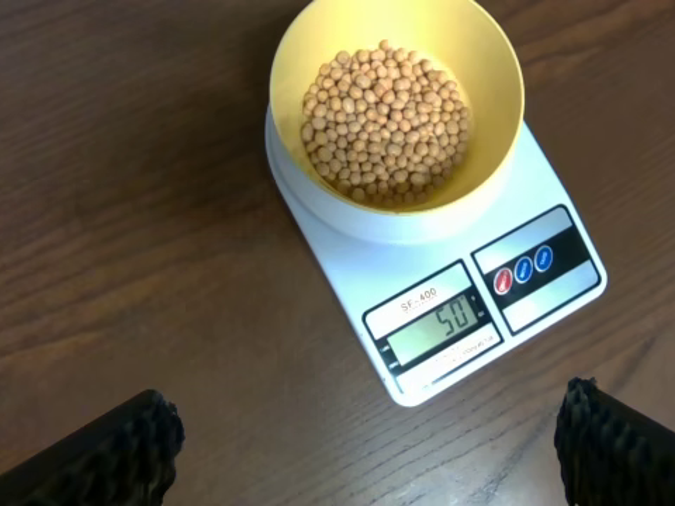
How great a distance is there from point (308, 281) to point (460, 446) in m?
0.133

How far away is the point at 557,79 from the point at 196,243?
26.2cm

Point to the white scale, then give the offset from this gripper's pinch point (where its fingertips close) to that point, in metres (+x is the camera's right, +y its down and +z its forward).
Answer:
(577, 274), offset (0.138, -0.021, 0.170)

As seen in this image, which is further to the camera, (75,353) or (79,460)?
(75,353)

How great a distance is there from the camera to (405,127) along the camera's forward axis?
0.242 metres

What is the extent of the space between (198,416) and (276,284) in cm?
8.7

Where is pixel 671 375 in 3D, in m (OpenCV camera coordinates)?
(0.211, 0.078, 0.272)

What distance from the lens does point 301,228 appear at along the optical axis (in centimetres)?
26.2

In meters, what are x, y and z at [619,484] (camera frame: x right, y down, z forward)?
(0.048, 0.039, 0.073)

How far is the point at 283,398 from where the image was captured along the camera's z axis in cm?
26.9

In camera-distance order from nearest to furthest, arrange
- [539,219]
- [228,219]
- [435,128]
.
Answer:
[435,128] < [539,219] < [228,219]

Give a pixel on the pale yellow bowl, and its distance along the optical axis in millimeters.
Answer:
[492, 70], 224 millimeters

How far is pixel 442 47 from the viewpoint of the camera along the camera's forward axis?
24.3 cm

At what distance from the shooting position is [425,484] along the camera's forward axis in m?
0.261

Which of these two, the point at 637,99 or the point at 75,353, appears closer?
the point at 75,353

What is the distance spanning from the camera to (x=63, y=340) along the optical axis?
0.895ft

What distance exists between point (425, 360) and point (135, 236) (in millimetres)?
187

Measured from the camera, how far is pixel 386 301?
0.842ft

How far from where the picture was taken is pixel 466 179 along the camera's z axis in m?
0.227
